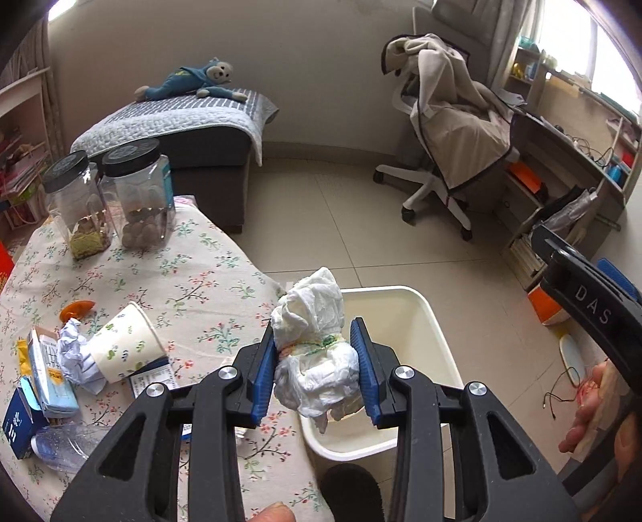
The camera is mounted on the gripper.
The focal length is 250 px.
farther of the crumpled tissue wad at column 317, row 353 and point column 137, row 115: Point column 137, row 115.
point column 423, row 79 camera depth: 57.2 cm.
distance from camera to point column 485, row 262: 93.5 cm.
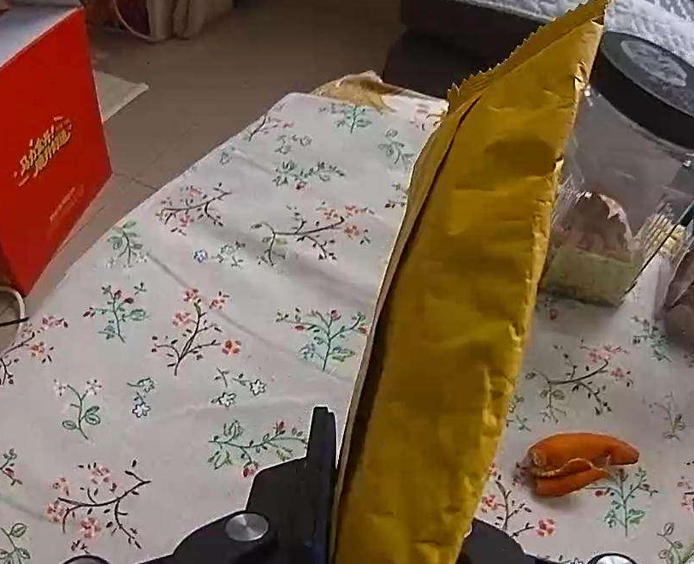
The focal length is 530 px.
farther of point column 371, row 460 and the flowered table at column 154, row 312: The flowered table at column 154, row 312.
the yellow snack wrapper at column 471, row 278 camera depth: 6.5 cm.
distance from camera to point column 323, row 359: 29.1 cm.
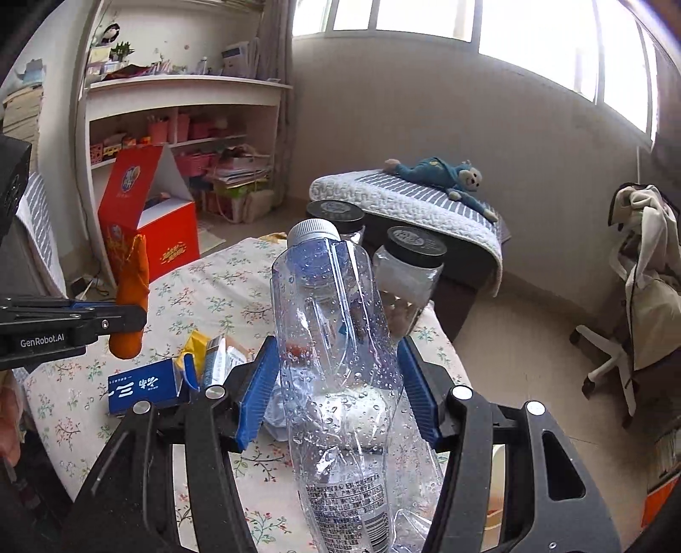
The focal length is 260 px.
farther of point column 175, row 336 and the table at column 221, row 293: The table at column 221, row 293.
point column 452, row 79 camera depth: 82.5 cm.
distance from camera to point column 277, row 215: 141.9 cm.
